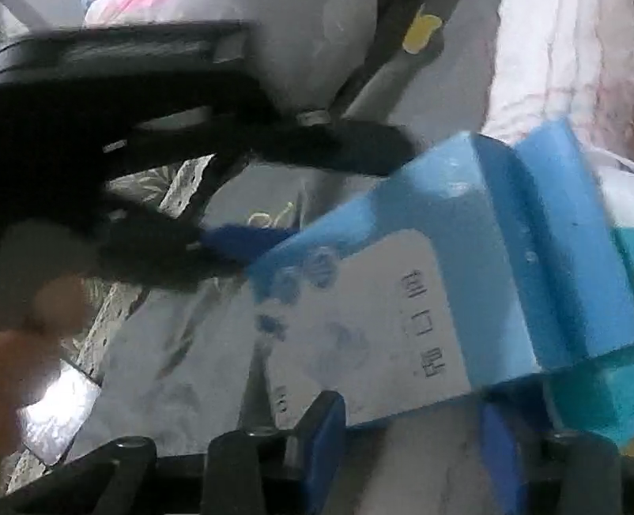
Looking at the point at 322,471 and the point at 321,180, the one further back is the point at 321,180.
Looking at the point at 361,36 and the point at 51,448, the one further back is the point at 361,36.
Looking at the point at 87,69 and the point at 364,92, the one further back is the point at 364,92.
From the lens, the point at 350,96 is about 45.2 centimeters away.
